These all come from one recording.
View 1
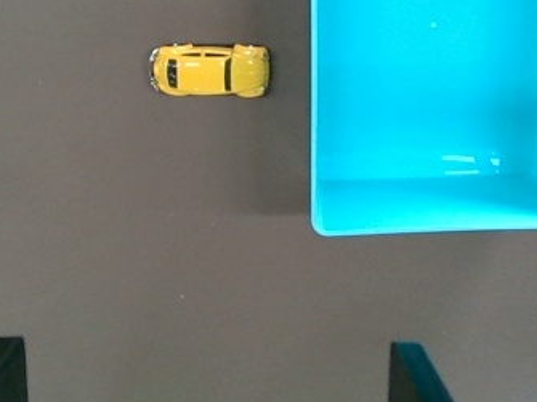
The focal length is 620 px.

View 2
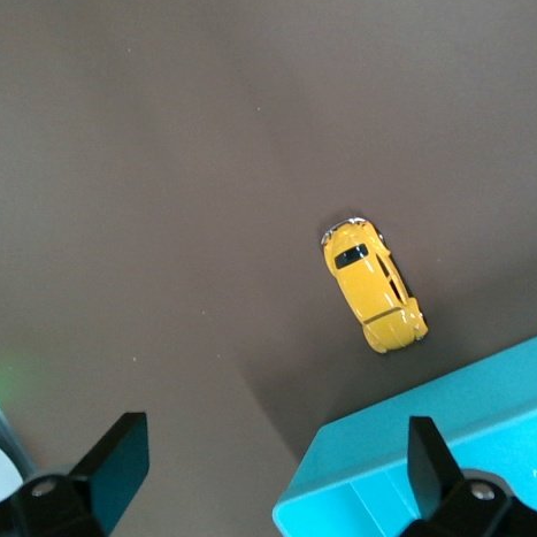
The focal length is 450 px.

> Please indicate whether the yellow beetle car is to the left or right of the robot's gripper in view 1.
left
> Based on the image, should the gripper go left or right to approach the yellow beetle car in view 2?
right
